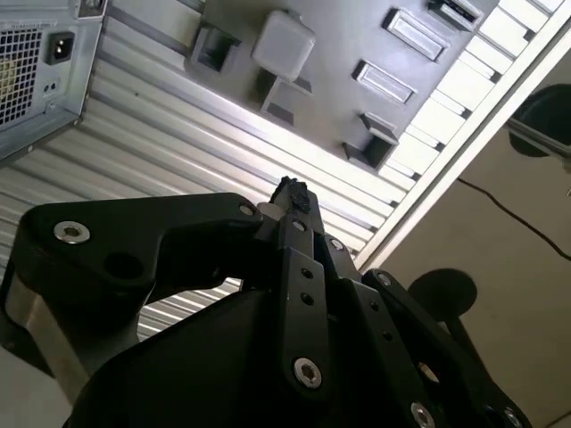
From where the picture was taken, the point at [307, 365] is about 64 millimetres away.
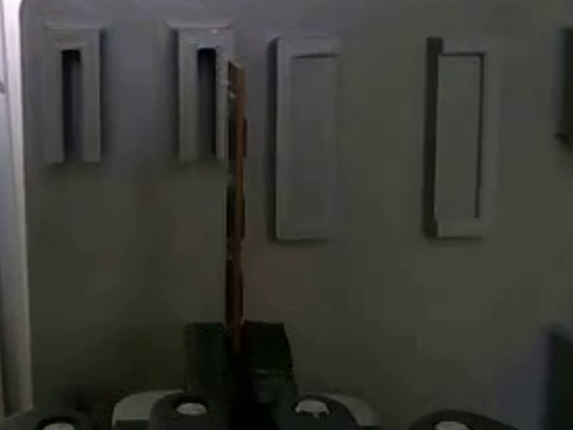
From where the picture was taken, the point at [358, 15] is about 238 millimetres away.
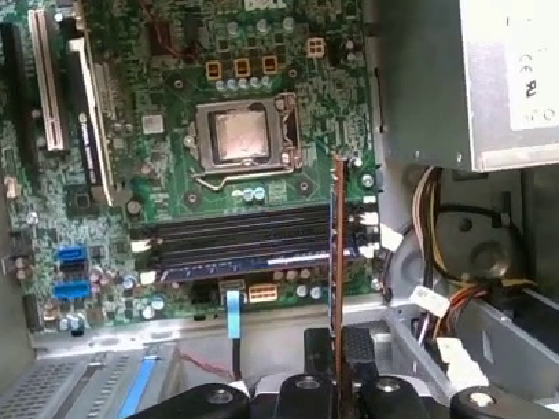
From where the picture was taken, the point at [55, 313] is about 367 millimetres away.
